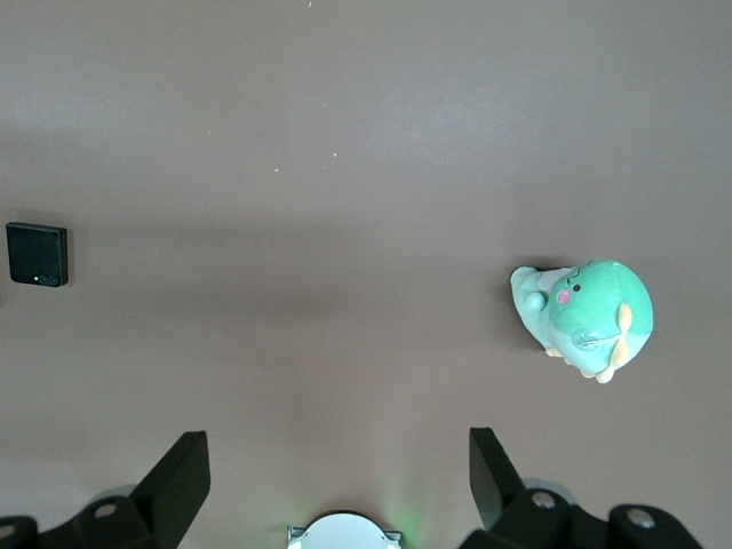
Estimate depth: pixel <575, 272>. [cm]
Estimated at 48.2 cm.
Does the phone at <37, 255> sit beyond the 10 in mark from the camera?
Yes.
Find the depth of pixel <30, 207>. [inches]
Close to 23.7 in.
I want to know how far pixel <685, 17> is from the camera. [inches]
21.0 in, roughly.
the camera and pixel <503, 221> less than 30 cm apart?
No.
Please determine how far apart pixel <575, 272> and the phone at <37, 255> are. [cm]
About 69.4 cm.
